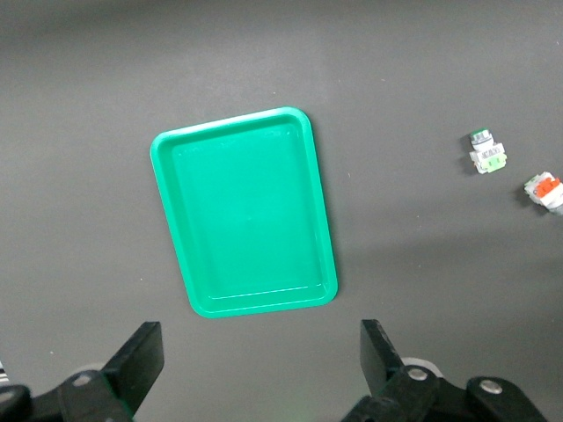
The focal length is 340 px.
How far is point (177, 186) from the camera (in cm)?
58.4
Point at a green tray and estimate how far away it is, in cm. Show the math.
Position in the image: (239, 180)
Opposite edges: (226, 120), (266, 312)
Size in the image = √((266 − 226)² + (312 − 120)²) = 196 px
Real size ≈ 33.0 cm
Depth = focal length × real size ÷ size in the image = 340 × 33.0 ÷ 196 = 57.2 cm
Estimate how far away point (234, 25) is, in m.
0.520
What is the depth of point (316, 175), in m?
0.530
